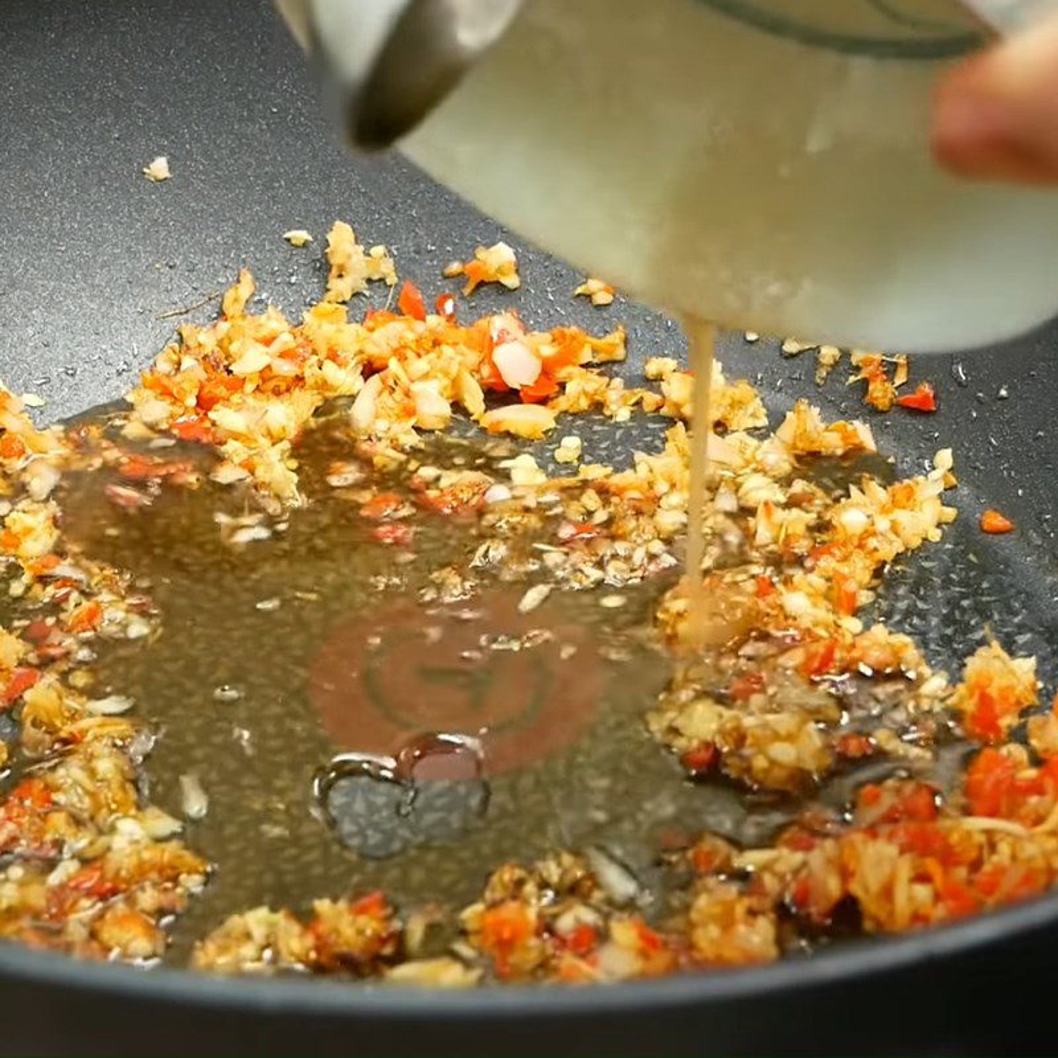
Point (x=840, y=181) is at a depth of 32 cm.
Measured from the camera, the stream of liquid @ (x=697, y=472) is 39 cm away.
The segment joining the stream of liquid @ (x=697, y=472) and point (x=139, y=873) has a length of 12 cm.
